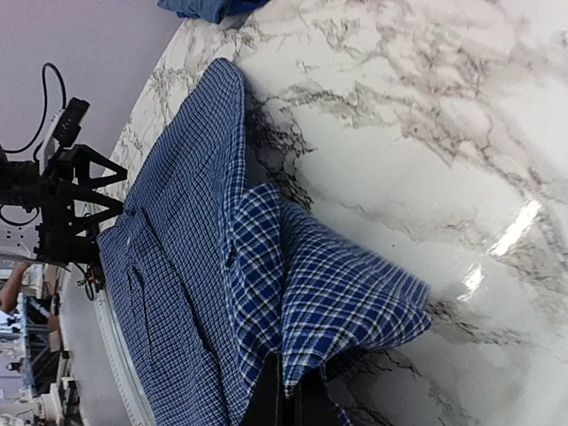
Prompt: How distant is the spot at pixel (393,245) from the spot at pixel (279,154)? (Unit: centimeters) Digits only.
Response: 14

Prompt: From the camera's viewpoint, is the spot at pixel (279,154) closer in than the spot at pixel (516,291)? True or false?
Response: False

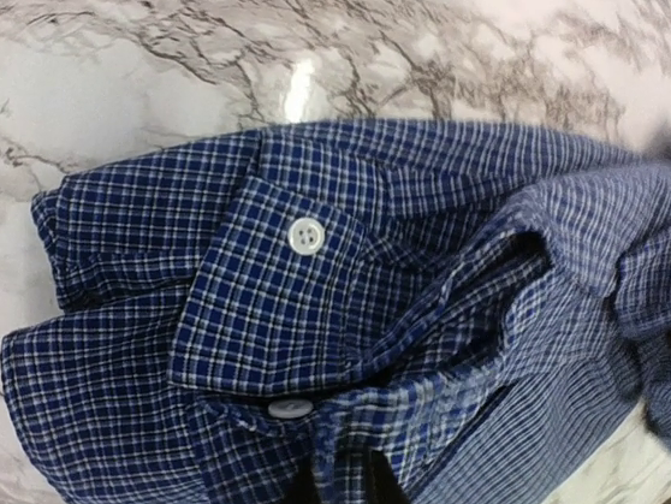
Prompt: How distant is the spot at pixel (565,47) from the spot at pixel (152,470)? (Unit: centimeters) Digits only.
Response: 29

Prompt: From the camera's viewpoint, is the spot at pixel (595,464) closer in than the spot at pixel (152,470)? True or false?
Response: False

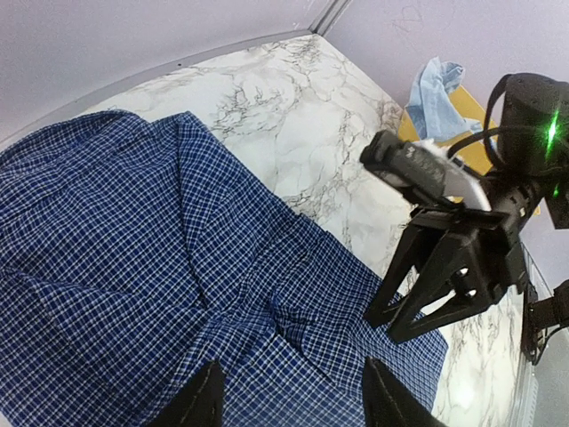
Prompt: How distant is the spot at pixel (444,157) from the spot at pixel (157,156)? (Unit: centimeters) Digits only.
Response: 23

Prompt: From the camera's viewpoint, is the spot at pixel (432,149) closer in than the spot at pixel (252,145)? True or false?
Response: True

